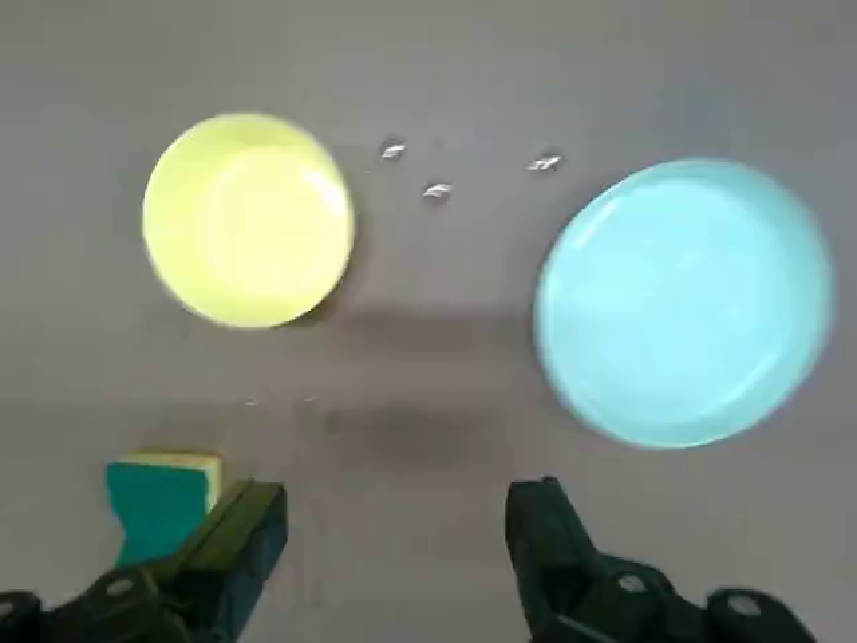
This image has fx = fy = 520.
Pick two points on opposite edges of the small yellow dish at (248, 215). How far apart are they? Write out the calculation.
Actual size ≈ 12.0 cm
Edges: (248, 114), (248, 327)
Apparent size = 327 - 114 = 213 px
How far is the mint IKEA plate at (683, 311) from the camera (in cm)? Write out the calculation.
Actual size ≈ 18.9 cm
Edges: (546, 373), (819, 236)
Apparent size = √((819 - 546)² + (373 - 236)²) = 305 px
Distance from the camera = focal length × actual size / apparent size = 520 × 18.9 / 305 = 32.2 cm
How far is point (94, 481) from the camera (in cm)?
37.0
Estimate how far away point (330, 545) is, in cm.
37.8
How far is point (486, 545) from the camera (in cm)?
37.7
